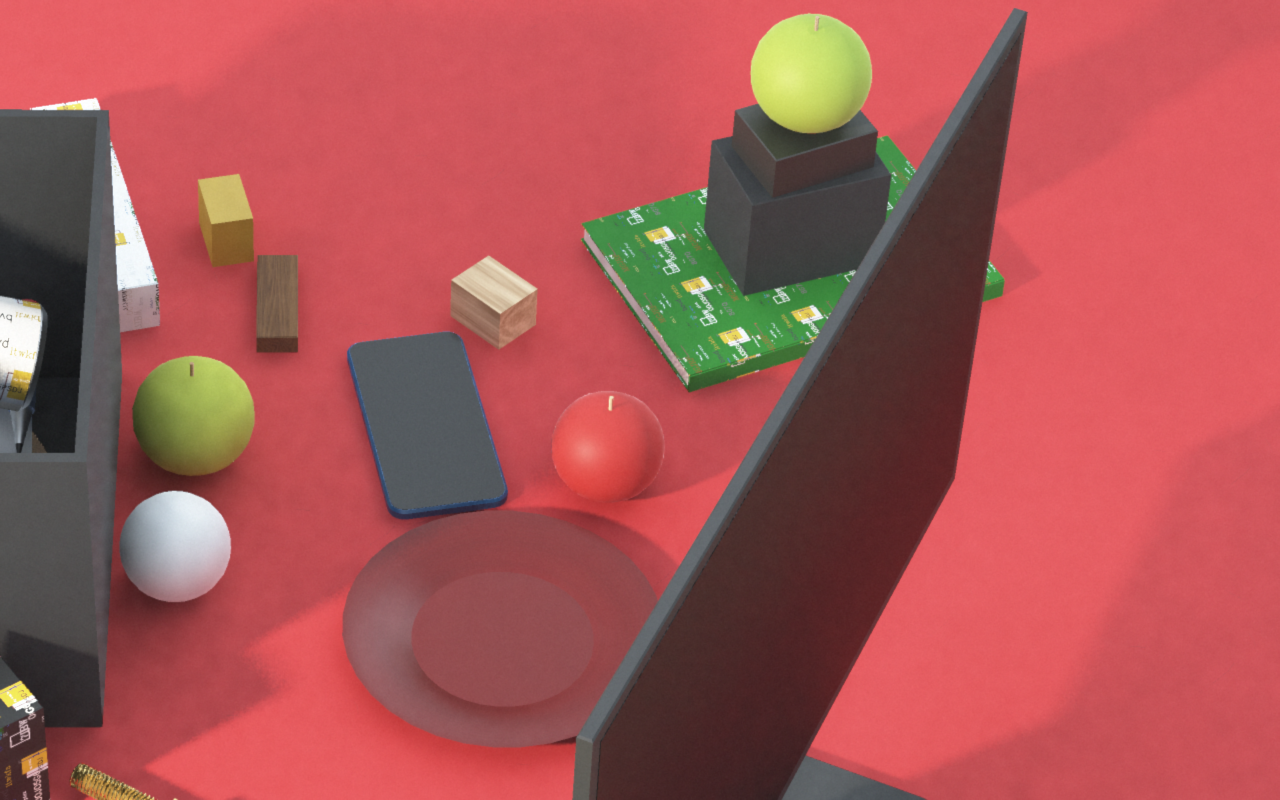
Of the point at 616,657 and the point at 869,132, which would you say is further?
the point at 869,132

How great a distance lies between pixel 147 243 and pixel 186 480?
0.735 ft

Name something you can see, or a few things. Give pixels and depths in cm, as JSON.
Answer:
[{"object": "box", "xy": [800, 152], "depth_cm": 251.8}]

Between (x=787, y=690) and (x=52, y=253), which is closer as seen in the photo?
(x=787, y=690)

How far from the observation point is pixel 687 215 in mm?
2639

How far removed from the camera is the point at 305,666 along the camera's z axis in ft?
7.706

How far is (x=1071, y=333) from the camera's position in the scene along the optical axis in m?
2.598

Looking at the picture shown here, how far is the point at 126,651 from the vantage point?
2.350 meters

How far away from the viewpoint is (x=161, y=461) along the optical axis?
2429mm

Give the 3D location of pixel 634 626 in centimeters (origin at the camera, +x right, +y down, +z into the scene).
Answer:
(-0.3, 13.7, 237.0)

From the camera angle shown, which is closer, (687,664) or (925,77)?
(687,664)

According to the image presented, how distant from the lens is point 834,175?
8.358ft

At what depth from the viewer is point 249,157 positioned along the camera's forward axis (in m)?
2.680

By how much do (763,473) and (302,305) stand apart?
0.759 meters

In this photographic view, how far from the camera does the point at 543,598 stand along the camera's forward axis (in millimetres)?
2394

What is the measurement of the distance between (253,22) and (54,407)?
412mm

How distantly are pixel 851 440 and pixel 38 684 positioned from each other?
53.3 cm

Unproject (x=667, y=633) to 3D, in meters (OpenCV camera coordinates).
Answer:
(0.013, 0.107, 1.797)
